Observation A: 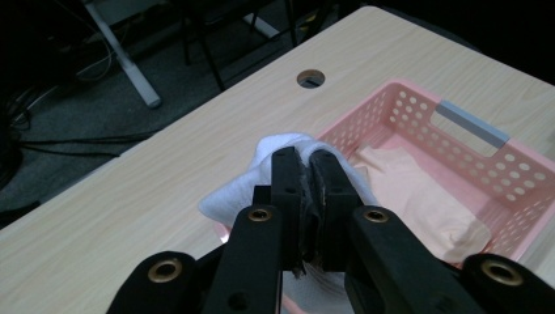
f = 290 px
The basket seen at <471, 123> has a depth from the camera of thirty-two centimetres.
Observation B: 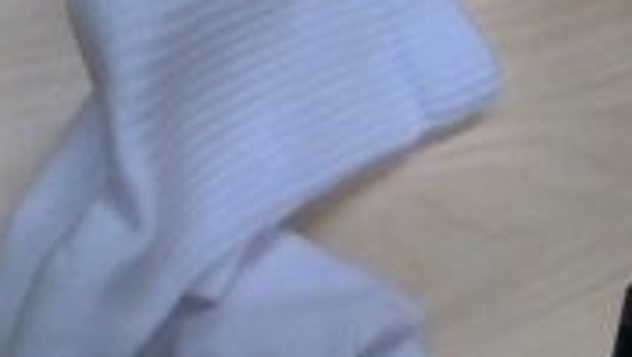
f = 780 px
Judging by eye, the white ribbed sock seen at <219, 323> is sixteen centimetres from the camera.
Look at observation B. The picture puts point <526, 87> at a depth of twenty-two centimetres.
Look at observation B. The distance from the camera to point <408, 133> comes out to twenty centimetres.
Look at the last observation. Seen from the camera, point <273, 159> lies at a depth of seventeen centimetres.
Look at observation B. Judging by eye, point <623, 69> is twenty-two centimetres from the camera.
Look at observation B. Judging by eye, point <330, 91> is eighteen centimetres from the camera.
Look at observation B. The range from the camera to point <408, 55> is twenty centimetres.
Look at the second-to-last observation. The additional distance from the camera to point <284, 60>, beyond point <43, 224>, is fourteen centimetres.
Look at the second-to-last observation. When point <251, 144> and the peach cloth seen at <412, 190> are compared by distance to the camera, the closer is the peach cloth seen at <412, 190>.
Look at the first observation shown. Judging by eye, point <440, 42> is fifty-three centimetres from the camera.
